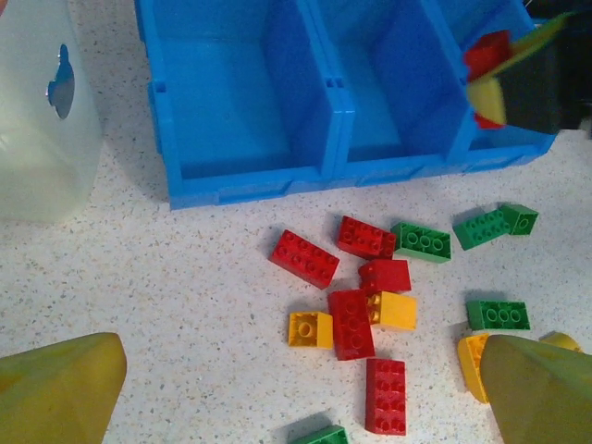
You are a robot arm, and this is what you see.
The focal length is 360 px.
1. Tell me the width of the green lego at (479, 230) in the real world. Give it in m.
It's about 0.031 metres across.
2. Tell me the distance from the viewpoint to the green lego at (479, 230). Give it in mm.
Looks like 428 millimetres.
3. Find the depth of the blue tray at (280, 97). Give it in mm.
It's about 411 millimetres away.
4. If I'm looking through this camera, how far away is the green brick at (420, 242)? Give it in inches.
15.5 inches or so.
